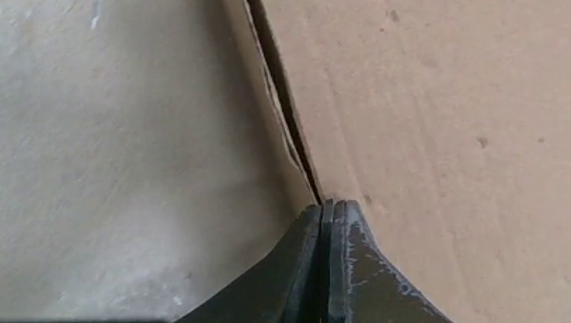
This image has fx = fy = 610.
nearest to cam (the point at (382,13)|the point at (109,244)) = the point at (382,13)
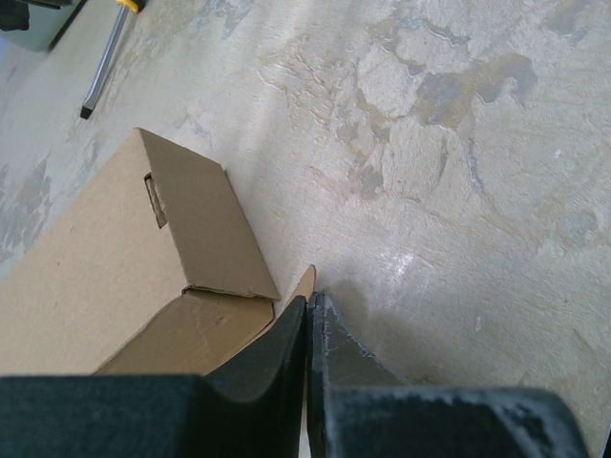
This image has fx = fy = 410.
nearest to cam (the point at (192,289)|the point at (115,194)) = the point at (192,289)
